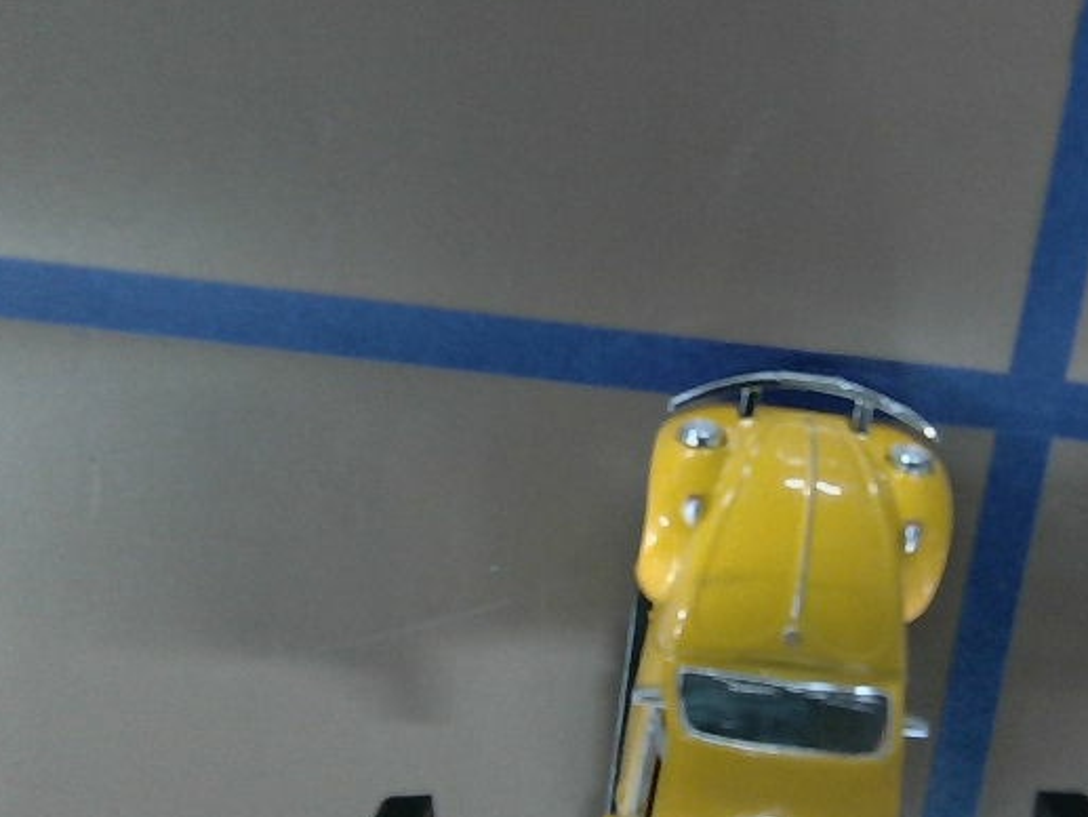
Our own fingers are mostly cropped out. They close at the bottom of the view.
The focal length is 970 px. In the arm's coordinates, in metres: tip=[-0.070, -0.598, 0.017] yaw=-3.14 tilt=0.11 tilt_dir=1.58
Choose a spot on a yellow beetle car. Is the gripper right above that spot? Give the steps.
Yellow beetle car: at (786, 735)
Going straight down, the gripper lands at: (739, 814)
Offset right in the picture ≈ 0.005 m
Offset up in the picture ≈ 0.023 m
Picture right, in the arm's axes = (cos(yaw), sin(yaw)) = (cos(-3.14), sin(-3.14)) = (-1.000, -0.002)
Picture up, in the arm's axes = (-sin(yaw), cos(yaw)) = (0.002, -1.000)
Move = offset right * picture right + offset up * picture up = 0.005 * (-1.000, -0.002) + 0.023 * (0.002, -1.000) = (-0.005, -0.023) m
Goal = tip + move = (-0.070, -0.598) + (-0.005, -0.023) = (-0.075, -0.621) m
Length of the move = sqrt((-0.005)^2 + (-0.023)^2) = 0.024 m
Lined up (within 0.02 m)? 0.024 >= 0.02, so no
